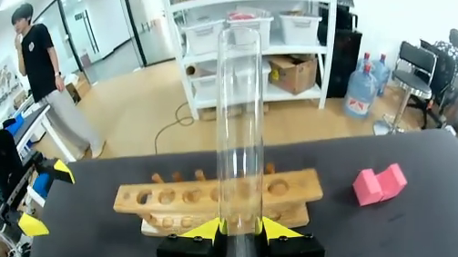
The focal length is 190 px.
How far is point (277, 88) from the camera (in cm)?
158.5
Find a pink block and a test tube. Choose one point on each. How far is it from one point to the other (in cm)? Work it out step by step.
Pink block: at (366, 187), depth ≈ 23.6 cm
Test tube: at (239, 106), depth ≈ 9.4 cm
Gap across the image ≈ 19.3 cm
Depth gap = 23.6 − 9.4 = 14.2 cm
Distance = √(gap across the image² + depth gap²) = √(19.3² + 14.2²) = 24.0 cm
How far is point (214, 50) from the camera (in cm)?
122.7
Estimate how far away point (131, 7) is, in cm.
207.2
